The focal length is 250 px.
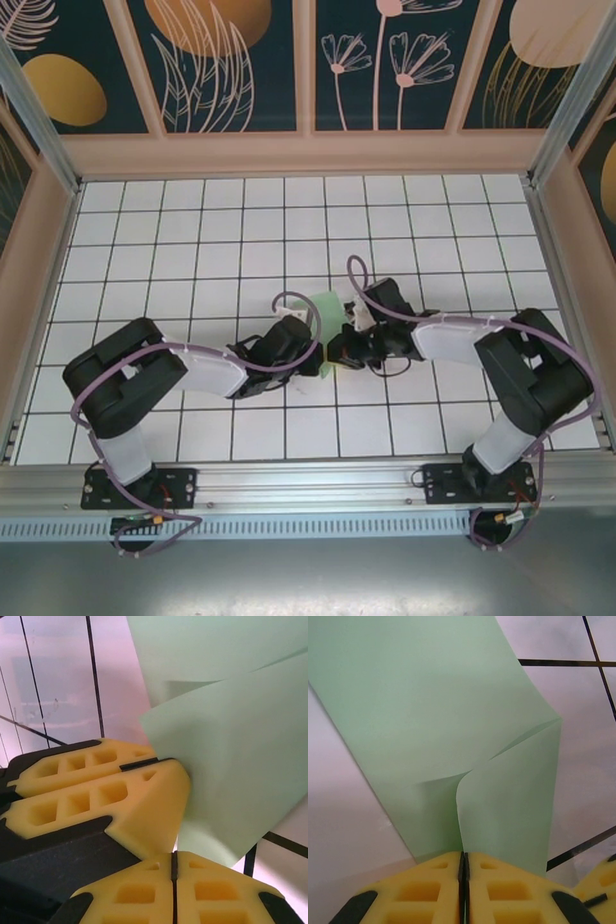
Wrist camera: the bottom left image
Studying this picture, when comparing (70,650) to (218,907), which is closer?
(218,907)

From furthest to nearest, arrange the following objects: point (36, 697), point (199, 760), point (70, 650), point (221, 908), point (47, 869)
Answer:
point (36, 697), point (70, 650), point (199, 760), point (47, 869), point (221, 908)

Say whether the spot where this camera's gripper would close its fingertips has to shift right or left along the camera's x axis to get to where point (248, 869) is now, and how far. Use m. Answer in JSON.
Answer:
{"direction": "right", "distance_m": 0.029}

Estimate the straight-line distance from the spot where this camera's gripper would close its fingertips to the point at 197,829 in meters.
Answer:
0.024

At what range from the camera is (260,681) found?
73 mm

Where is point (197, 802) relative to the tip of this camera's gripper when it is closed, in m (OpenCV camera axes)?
(0.011, -0.021, 0.014)

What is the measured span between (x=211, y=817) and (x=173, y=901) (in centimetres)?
4.8

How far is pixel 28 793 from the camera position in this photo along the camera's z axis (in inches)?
3.77

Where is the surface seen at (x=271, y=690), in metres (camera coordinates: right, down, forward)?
(0.034, -0.023, 0.071)

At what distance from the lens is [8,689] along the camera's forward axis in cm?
28.0

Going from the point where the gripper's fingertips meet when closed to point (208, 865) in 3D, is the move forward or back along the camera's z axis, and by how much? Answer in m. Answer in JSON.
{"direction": "back", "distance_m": 0.017}

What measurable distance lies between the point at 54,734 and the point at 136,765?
0.141 metres

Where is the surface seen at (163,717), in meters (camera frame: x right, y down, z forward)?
(0.004, -0.019, 0.094)

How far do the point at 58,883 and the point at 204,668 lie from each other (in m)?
0.086

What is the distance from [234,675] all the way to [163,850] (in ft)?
0.210

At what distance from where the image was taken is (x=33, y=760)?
11.2 centimetres

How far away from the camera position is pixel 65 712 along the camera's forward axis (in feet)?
0.611

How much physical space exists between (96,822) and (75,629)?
11.6 centimetres

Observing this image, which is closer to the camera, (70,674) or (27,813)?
(27,813)

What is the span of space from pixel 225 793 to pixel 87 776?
53mm

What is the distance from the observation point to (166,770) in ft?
0.307

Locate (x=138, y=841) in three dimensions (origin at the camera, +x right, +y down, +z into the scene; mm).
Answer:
(-5, 23, 81)

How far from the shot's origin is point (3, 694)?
303 millimetres

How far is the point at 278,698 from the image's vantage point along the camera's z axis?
7.0cm

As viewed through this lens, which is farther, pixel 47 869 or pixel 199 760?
pixel 199 760

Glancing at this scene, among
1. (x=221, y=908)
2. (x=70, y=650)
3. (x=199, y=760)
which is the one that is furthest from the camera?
(x=70, y=650)

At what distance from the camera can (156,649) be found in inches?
3.96
